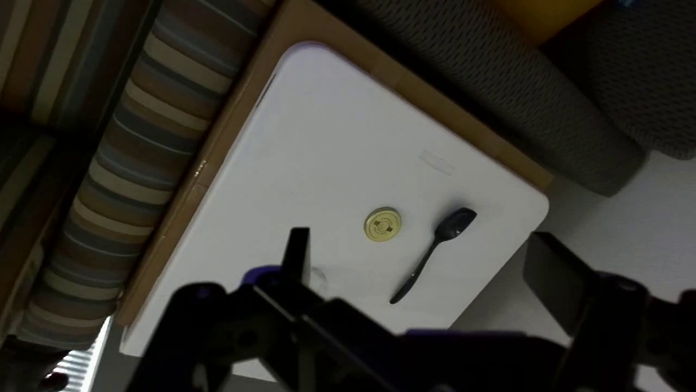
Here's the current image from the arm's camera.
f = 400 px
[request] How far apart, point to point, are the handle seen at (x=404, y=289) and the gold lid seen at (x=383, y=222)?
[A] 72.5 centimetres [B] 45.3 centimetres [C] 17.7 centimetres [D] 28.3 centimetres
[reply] [C]
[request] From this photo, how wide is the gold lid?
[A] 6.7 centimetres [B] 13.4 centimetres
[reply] [A]
